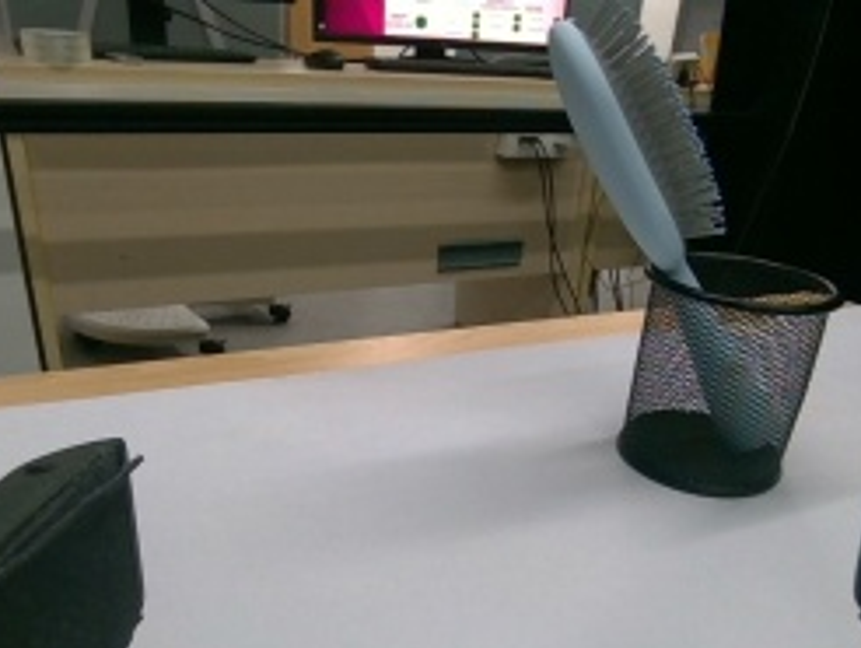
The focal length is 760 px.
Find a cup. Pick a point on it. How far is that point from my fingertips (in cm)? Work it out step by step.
Where the fingertips would meet: pixel (478, 470), depth ~ 11.4 cm
Cup: pixel (729, 341), depth ~ 33.4 cm
Ahead = object depth - fingertip depth = 33.4 - 11.4 = 22.0 cm
Right of the fingertips ~ 13.0 cm
Down from the fingertips ~ -4.2 cm
Total distance = sqrt(ahead**2 + right**2 + down**2) = sqrt(22.0**2 + 13.0**2 + (-4.2)**2) = 25.9 cm
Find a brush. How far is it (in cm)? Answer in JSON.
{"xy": [617, 85], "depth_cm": 30.6}
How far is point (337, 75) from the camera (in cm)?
143.1
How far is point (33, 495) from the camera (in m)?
0.076
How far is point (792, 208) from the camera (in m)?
1.488
